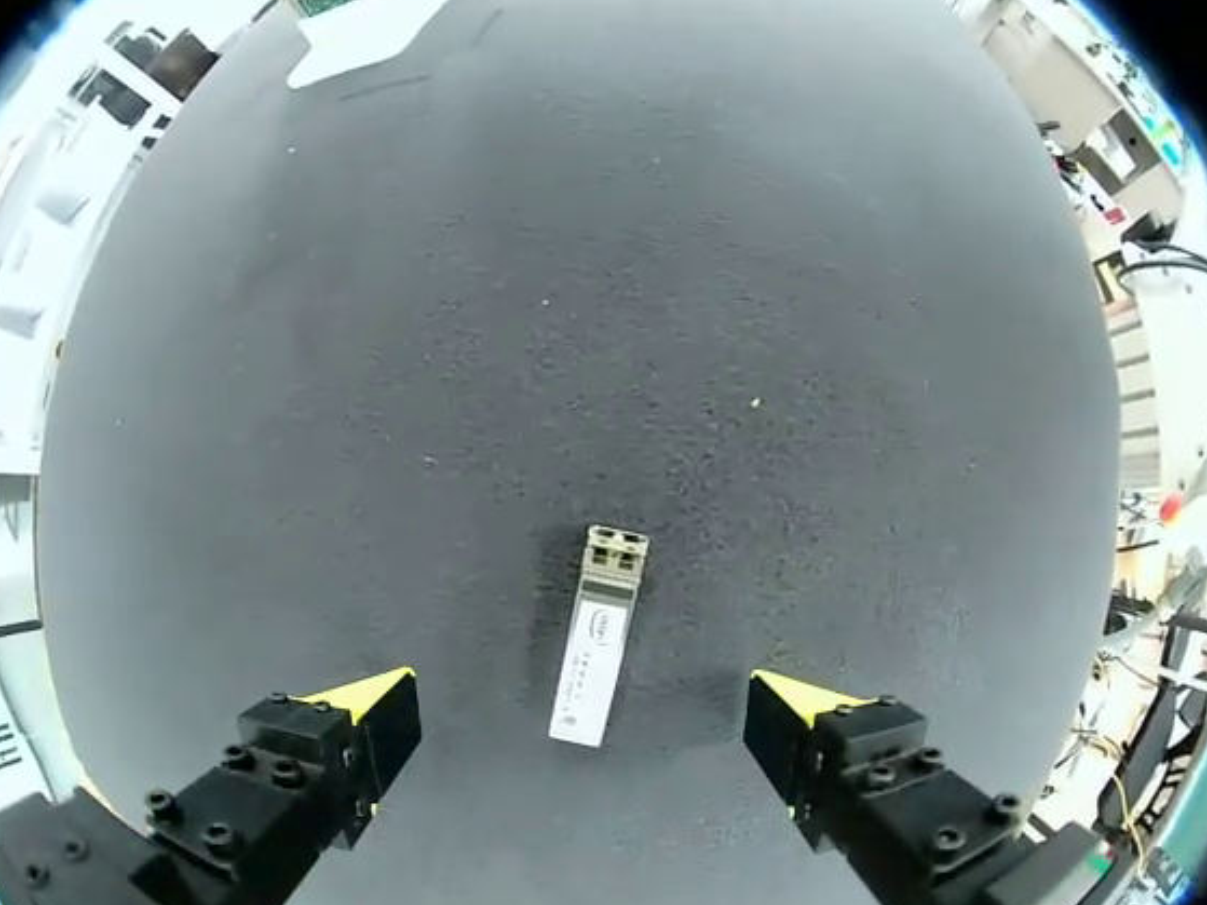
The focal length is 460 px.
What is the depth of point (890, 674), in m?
0.104
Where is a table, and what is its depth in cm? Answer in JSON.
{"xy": [733, 242], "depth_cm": 11.0}
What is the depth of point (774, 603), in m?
0.109
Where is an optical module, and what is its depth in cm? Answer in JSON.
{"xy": [601, 638], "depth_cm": 10.5}
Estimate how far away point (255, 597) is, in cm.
12.4
